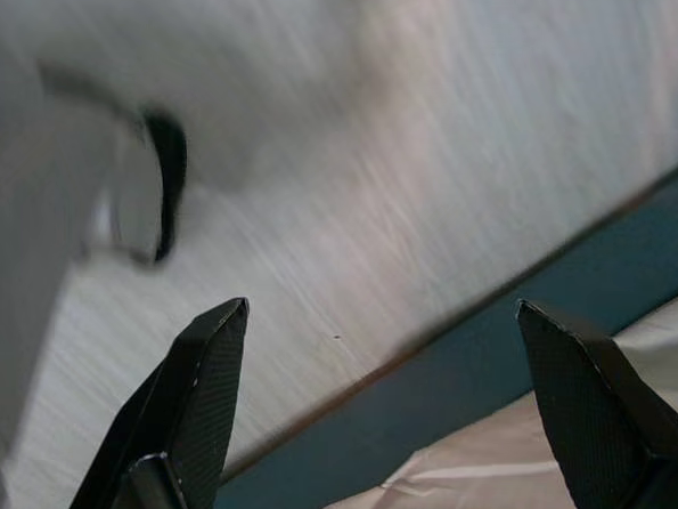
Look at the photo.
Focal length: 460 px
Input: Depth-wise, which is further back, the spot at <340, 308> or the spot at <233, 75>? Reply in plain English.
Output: Looks like the spot at <340, 308>.
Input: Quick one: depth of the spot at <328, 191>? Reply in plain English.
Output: It's about 61.1 centimetres away.
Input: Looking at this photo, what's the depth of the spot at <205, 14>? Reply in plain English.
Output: 51.9 centimetres.
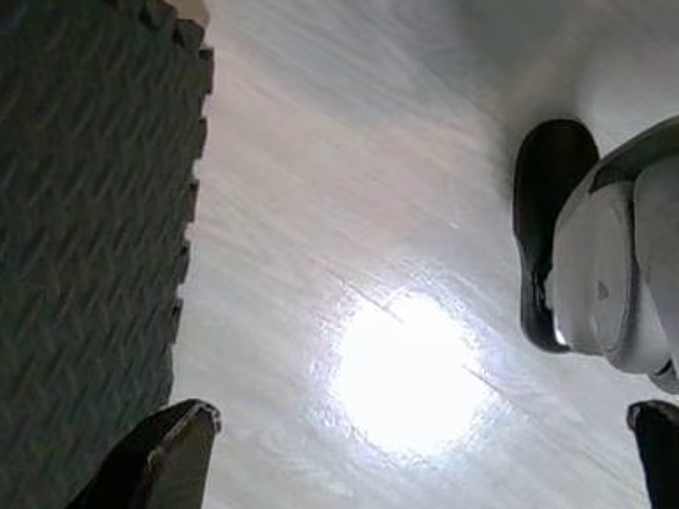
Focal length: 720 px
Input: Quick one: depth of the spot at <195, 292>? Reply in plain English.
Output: It's about 64.4 centimetres away.
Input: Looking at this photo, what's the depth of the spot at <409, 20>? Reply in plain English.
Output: 58.5 centimetres.
